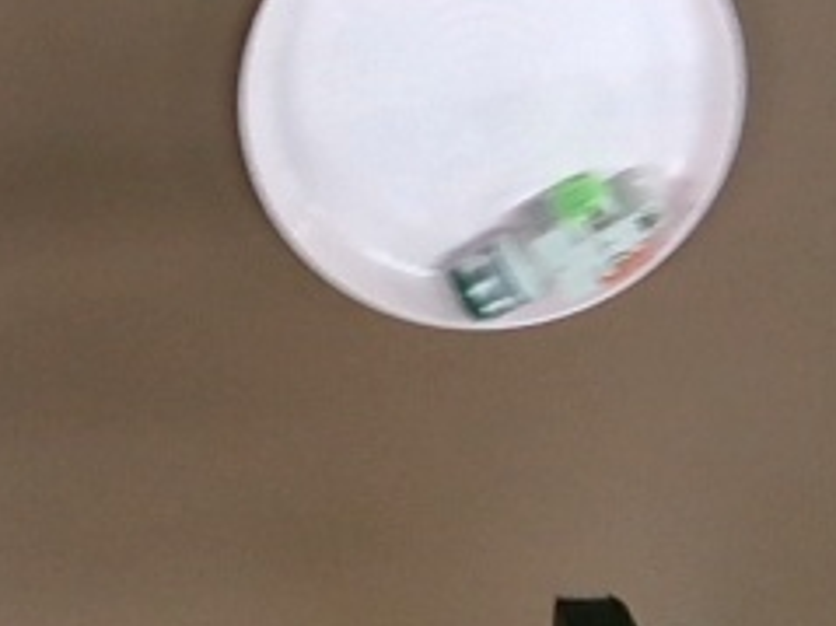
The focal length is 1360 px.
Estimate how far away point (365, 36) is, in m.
0.513
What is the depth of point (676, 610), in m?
0.593
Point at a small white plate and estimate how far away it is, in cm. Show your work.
Location: (498, 26)
Endpoints: (239, 92), (743, 92)
Apparent span = 743 - 239 = 504 px
Actual span ≈ 18.8 cm
Distance from the camera = focal length × actual span / apparent span = 1360 × 18.8 / 504 = 50.7 cm
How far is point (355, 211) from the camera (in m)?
0.536
